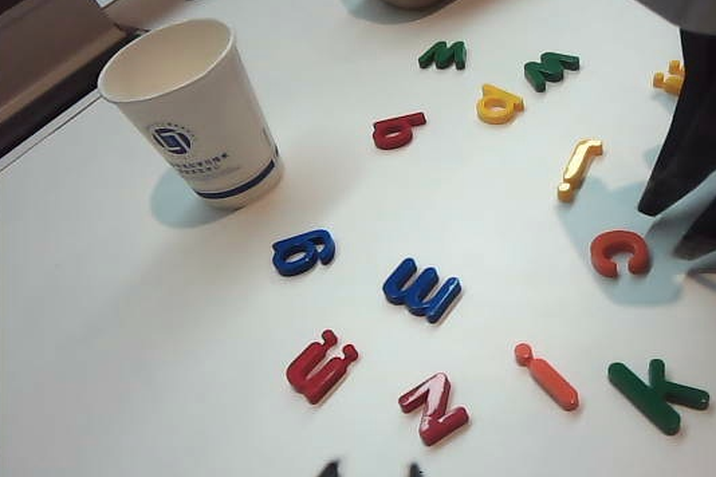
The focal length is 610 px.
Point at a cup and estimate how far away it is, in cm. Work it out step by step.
Location: (224, 158)
Endpoints: (159, 153), (245, 72)
Size in the image = √((245 - 159)² + (153 - 72)²) = 118 px
Physical size ≈ 6.1 cm
Distance = focal length · physical size / size in the image = 610 · 6.1 / 118 = 31.5 cm
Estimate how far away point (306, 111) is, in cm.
40.5
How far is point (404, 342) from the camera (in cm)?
26.6
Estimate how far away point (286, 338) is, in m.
0.282
